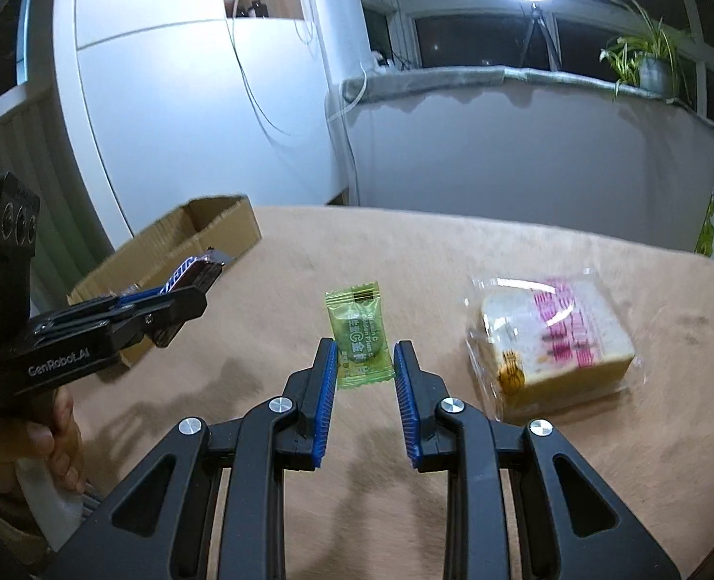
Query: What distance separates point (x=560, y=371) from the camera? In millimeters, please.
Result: About 136 mm.
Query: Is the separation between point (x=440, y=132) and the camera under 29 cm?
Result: No
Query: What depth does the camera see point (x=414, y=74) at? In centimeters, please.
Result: Its depth is about 57.4 cm.
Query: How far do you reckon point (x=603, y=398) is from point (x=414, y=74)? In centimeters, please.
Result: I'd say 73.6 cm.
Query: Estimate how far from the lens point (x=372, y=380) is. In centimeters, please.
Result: I'd say 12.2 cm.
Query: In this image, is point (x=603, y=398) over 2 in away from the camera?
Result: Yes
